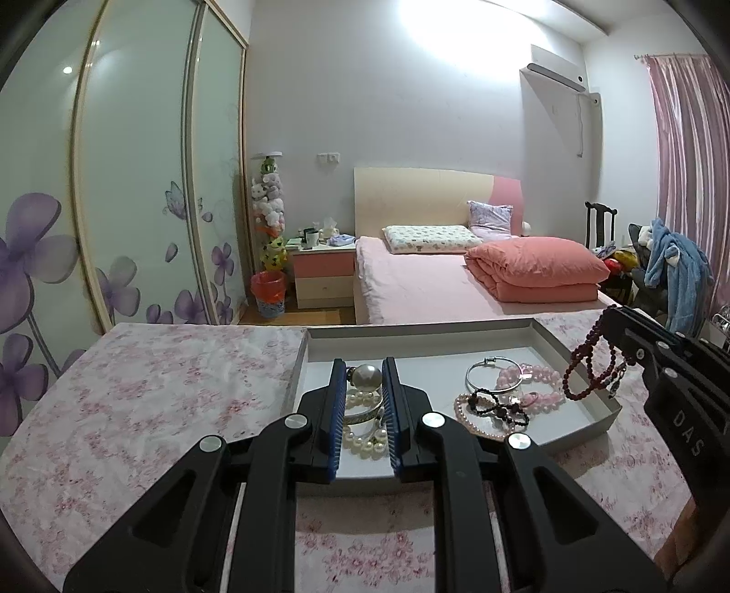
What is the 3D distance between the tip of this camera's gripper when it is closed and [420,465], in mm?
68

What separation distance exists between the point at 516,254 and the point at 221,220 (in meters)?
1.742

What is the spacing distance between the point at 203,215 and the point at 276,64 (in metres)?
1.470

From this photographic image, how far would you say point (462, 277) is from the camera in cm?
146.3

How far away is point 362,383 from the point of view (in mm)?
127

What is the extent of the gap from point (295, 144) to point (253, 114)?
1.546 ft

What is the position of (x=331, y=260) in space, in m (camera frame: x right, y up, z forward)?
(-0.231, 0.251, 1.966)

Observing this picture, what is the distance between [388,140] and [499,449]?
2303mm

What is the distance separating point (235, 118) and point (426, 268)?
1.797m

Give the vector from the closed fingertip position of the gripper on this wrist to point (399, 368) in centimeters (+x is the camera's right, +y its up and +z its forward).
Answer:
(4.2, -5.1, 19.6)

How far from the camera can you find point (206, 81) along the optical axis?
3.660 ft

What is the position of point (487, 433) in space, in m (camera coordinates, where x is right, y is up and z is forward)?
(0.114, -0.128, 0.222)

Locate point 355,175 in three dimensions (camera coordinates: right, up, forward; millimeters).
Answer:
(-66, 928, 2026)

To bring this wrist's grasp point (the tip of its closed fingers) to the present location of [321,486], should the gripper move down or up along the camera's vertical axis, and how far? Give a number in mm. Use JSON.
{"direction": "down", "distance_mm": 100}

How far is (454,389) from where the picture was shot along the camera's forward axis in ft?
0.949

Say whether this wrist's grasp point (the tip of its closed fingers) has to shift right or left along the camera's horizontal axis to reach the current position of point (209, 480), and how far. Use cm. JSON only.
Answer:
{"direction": "left", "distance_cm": 3.8}

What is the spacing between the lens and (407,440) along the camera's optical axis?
0.074 meters

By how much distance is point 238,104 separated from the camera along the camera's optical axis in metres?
1.655

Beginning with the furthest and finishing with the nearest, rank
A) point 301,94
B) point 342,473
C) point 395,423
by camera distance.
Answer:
point 301,94 > point 342,473 > point 395,423

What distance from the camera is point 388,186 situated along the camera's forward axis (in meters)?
2.065

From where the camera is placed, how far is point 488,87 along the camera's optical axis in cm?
180.0

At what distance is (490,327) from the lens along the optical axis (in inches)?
14.24

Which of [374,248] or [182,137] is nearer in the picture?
[182,137]

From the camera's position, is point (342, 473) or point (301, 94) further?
point (301, 94)

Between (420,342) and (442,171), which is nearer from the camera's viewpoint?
(420,342)

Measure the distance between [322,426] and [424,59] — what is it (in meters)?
2.643

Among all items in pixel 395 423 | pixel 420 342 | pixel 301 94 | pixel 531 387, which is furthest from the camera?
pixel 301 94
